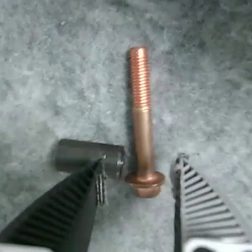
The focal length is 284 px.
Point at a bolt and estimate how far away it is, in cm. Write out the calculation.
Position in the image: (142, 121)
Endpoints: (144, 197), (147, 58)
Apparent span = sqrt((147 - 144)**2 + (197 - 58)**2) = 139 px
Real span ~ 7.0 cm
Distance = focal length * real span / apparent span = 284 * 7.0 / 139 = 14.3 cm
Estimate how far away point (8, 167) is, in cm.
17.3
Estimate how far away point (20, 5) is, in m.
0.144
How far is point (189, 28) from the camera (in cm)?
13.2
